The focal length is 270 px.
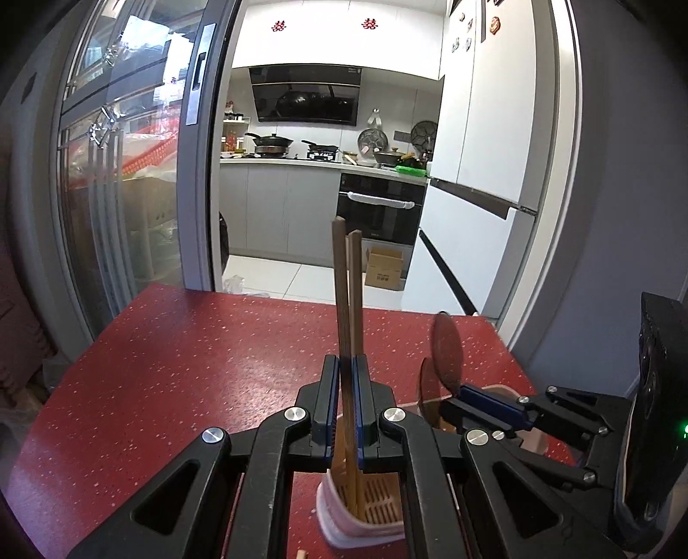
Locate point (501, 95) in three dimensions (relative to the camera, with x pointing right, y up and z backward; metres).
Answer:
(0.415, 0.537, -0.472)

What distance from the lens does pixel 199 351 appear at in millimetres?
347

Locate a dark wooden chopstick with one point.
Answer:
(339, 292)

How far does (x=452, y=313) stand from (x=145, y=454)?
0.820m

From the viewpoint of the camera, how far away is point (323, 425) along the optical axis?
0.072 metres

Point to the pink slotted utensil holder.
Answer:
(339, 529)

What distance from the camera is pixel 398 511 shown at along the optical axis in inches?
6.82

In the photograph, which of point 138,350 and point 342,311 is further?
point 138,350

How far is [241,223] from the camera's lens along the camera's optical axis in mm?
1916

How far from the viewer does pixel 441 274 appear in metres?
0.935

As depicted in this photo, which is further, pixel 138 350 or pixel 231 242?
pixel 231 242

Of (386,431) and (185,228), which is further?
(185,228)

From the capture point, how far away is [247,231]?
6.366ft

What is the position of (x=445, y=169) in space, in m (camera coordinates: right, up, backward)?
(0.418, 0.531, -0.986)

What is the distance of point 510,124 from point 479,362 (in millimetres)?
558

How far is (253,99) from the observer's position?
1.799 meters

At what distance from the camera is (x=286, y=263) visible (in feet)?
6.674

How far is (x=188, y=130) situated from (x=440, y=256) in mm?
913

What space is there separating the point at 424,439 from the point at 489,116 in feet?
2.750

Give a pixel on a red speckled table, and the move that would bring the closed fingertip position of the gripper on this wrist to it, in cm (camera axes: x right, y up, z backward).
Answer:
[215,352], offset (-19.5, -5.1, -22.3)
